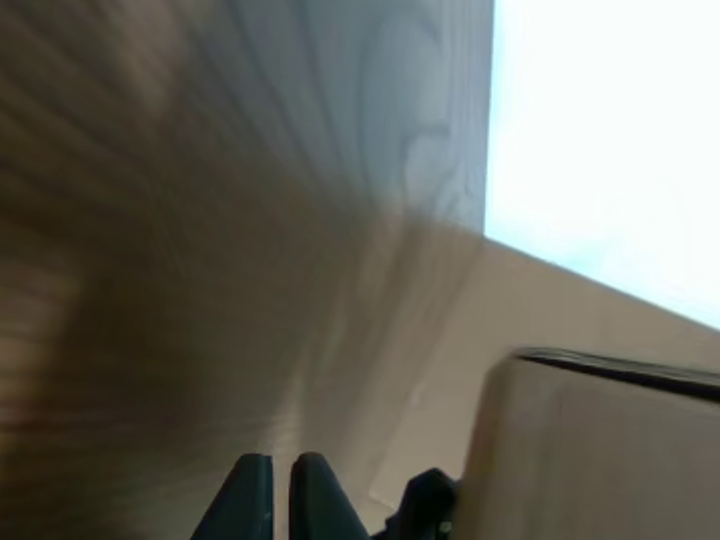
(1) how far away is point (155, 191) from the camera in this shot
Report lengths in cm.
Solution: Point (155, 191) appears at a camera distance of 12.7 centimeters.
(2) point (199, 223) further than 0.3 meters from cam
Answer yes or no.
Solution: No
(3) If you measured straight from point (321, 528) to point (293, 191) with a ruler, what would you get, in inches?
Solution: Point (321, 528) and point (293, 191) are 5.5 inches apart.
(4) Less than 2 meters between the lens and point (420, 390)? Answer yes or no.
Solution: Yes
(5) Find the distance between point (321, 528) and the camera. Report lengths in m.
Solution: Point (321, 528) is at a depth of 0.070 meters.
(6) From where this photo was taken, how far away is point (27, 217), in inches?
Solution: Point (27, 217) appears at a camera distance of 3.8 inches.
